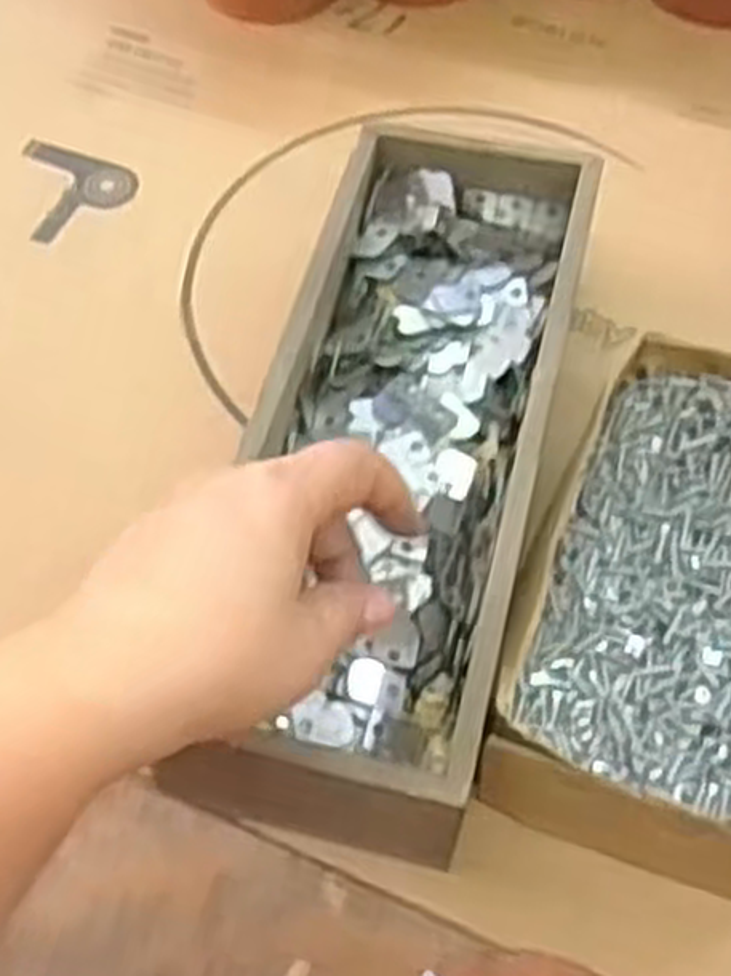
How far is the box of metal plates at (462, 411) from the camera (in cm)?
45.8
